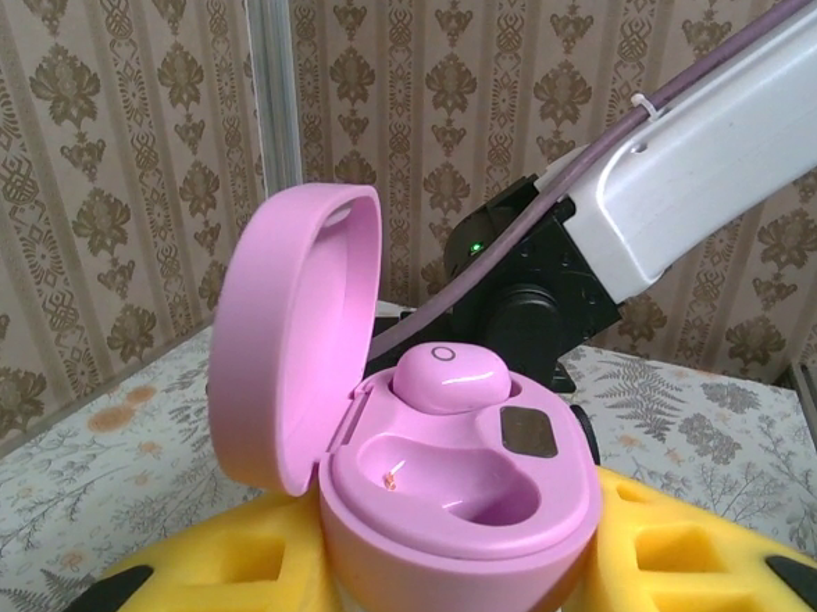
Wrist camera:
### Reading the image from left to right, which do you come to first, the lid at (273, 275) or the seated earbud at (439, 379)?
the lid

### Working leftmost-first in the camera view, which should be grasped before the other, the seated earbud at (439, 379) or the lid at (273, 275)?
the lid

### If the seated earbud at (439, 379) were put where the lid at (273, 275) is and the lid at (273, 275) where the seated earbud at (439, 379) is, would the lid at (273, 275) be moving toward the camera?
no

